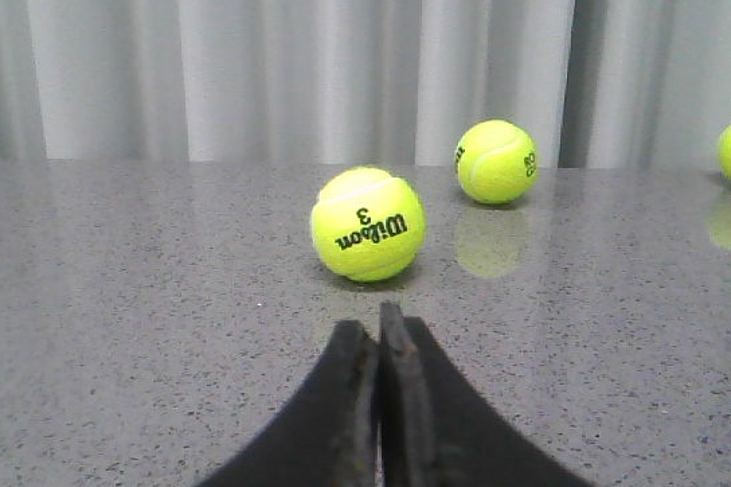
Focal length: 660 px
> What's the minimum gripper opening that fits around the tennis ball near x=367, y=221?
About 6.3 centimeters, judging by the image.
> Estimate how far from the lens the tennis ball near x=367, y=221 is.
I'd say 36.4 centimeters.
